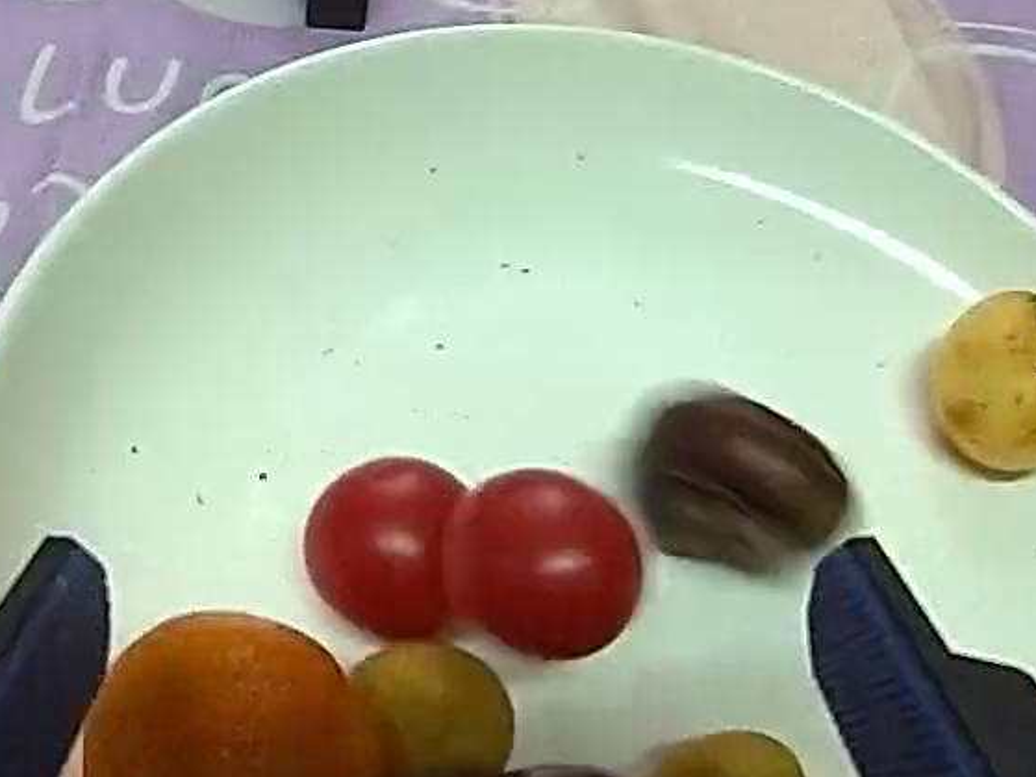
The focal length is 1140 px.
Input: Suppose the image is cut in two down the middle and only the left piece is saved. Is the orange at pixel <232, 759> in the saved piece?
Output: yes
Input: Does nudging the red tomato at pixel <542, 559> toward the right edge of the picture mean closing in on the orange at pixel <232, 759> sideways?
Output: no
